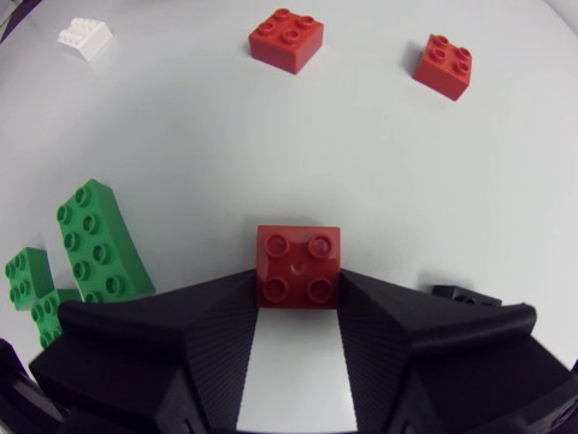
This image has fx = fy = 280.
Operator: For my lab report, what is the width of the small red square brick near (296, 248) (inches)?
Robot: 1.3
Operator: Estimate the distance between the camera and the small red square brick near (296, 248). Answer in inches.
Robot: 4.2
